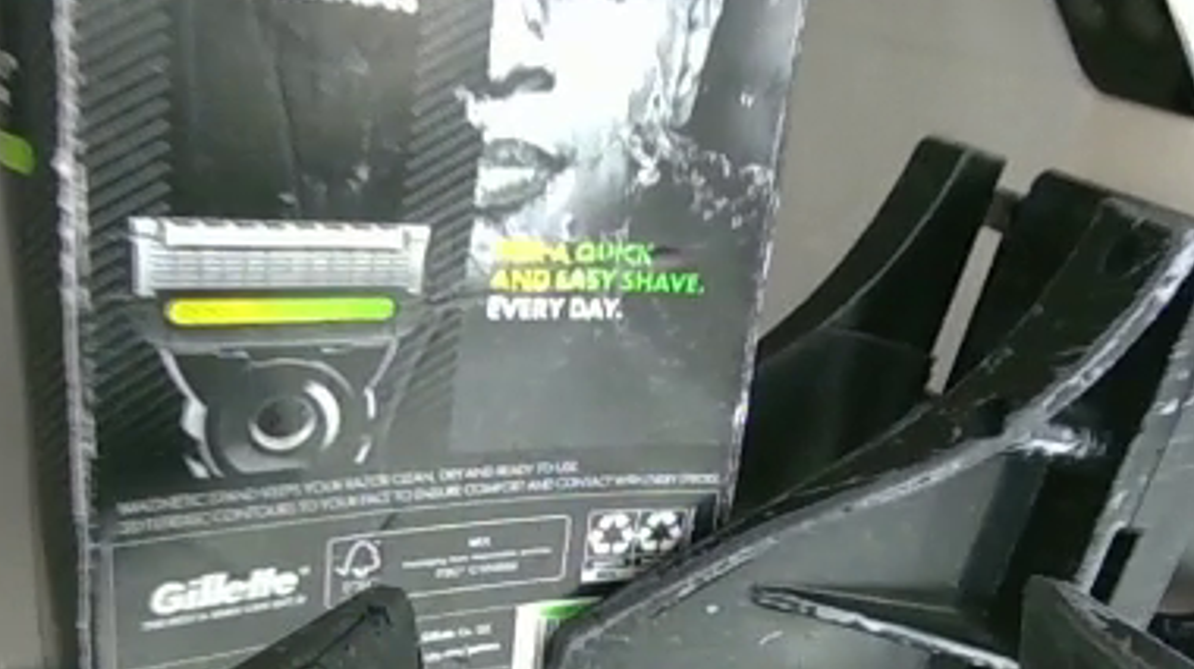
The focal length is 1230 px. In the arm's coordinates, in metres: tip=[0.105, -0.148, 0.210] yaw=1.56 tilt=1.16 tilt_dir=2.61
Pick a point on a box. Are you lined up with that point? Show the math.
Box: at (394, 1)
Going straight down, the gripper lands at: (69, 570)
Error right in the image ≈ -0.033 m (as if seen from straight overhead; perspective puts the point's pixel right of the landing spot)
Error up in the image ≈ 0.072 m
Image right, in the arm's axes = (cos(yaw), sin(yaw)) = (cos(1.56), sin(1.56)) = (0.011, 1.000)
Image up, in the arm's axes = (-sin(yaw), cos(yaw)) = (-1.000, 0.011)
Move = error right * image right + error up * image up = -0.033 * (0.011, 1.000) + 0.072 * (-1.000, 0.011) = (-0.072, -0.032) m
Target = tip + move = (0.105, -0.148) + (-0.072, -0.032) = (0.033, -0.180) m
Distance to move = sqrt((-0.072)^2 + (-0.032)^2) = 0.079 m
Lined up (within 0.02 m)? 0.079 >= 0.02, so no
